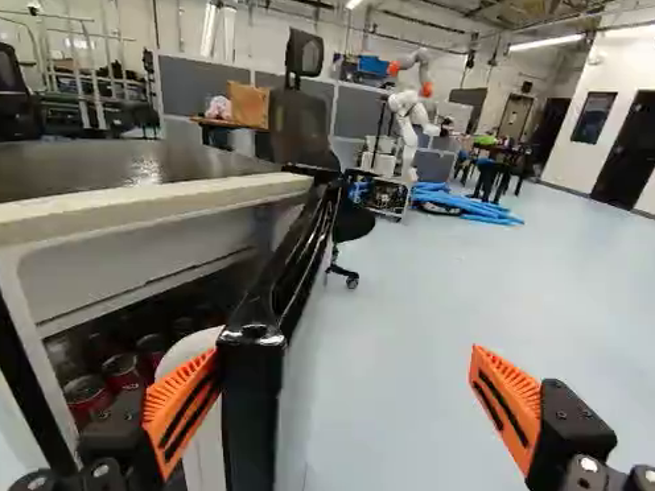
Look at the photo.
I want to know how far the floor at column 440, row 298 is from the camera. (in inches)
73.9 inches.
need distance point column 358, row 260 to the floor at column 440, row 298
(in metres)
0.651 metres.
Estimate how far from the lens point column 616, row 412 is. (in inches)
45.1 inches.
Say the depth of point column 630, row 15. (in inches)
240.3 inches.
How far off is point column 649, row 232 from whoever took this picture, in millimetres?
4488 millimetres.
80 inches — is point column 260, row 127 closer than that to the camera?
No.
